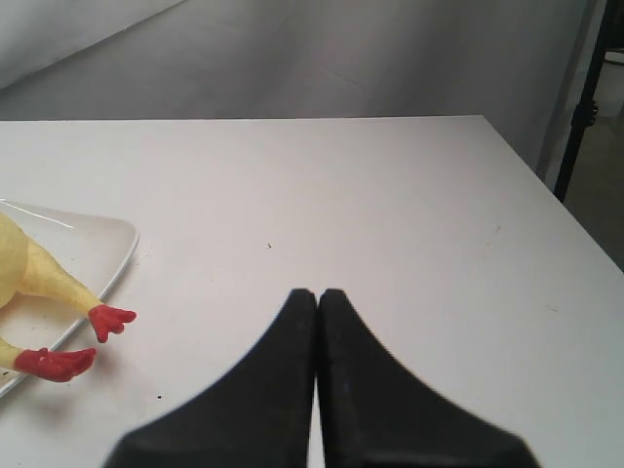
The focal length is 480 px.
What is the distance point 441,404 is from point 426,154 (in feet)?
1.806

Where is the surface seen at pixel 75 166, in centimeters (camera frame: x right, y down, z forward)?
(-26.8, -5.5, 55.2)

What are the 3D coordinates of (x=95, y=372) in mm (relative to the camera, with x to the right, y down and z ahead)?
(-141, 104, 318)

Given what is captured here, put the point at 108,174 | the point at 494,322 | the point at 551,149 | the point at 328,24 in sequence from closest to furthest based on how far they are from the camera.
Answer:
the point at 494,322 → the point at 108,174 → the point at 328,24 → the point at 551,149

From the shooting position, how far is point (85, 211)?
47.7cm

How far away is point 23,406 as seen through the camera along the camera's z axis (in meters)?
0.296

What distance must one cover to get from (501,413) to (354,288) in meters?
0.138

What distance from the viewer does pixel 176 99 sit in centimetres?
88.8

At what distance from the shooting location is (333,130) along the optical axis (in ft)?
2.138

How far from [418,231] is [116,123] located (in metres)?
0.441

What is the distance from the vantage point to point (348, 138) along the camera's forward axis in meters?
0.629

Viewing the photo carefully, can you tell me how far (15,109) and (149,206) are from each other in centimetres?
58.3

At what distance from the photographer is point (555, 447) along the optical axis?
281 mm

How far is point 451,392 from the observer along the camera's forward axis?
31.1 centimetres

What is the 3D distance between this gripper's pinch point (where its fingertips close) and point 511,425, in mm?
229

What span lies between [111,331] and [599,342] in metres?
0.335

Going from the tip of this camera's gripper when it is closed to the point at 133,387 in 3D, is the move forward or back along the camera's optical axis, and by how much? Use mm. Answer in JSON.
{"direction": "forward", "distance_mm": 189}

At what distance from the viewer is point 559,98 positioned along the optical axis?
0.891 m

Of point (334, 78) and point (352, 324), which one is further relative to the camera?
point (334, 78)

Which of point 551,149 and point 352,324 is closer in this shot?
point 352,324

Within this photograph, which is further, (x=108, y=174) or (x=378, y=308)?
(x=108, y=174)

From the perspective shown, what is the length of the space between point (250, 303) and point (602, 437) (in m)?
0.244

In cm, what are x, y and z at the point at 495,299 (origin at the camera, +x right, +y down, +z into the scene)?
(14.6, 6.7, 38.2)

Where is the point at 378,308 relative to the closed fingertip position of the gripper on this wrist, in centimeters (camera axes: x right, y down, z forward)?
(5.1, 3.9, 25.2)

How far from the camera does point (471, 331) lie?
0.354 m

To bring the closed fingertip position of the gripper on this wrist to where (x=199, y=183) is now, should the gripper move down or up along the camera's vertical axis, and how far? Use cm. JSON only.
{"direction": "up", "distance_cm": 6.8}

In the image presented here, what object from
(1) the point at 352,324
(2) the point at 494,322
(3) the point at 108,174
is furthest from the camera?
(3) the point at 108,174
